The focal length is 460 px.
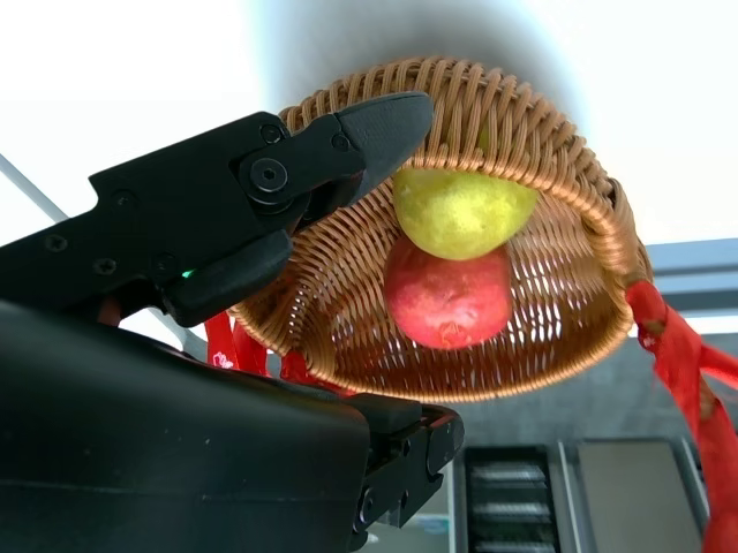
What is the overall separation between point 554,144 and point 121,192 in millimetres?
121

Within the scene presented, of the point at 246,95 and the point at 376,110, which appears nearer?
the point at 376,110

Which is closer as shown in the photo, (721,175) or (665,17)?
(665,17)

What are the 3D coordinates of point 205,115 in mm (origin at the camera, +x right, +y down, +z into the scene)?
(-82, -81, 222)

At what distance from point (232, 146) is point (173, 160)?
11 millimetres

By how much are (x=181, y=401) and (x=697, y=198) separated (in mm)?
285

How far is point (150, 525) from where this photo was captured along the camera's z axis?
5.5cm

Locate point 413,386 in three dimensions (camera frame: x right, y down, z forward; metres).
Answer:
(0.023, 0.060, 0.255)

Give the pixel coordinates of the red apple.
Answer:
(446, 295)

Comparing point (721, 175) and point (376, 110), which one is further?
point (721, 175)

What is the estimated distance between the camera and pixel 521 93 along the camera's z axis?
13.9 centimetres

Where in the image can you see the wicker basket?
(529, 127)

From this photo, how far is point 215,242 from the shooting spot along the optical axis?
79mm

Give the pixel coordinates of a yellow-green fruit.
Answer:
[461,207]

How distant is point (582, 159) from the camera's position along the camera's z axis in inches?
5.69

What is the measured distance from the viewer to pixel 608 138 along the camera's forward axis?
0.713ft

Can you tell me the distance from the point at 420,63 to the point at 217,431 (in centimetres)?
12.3

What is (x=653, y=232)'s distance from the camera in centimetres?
27.4

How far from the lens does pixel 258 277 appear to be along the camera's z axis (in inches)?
3.30

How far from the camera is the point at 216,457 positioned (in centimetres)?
6.0
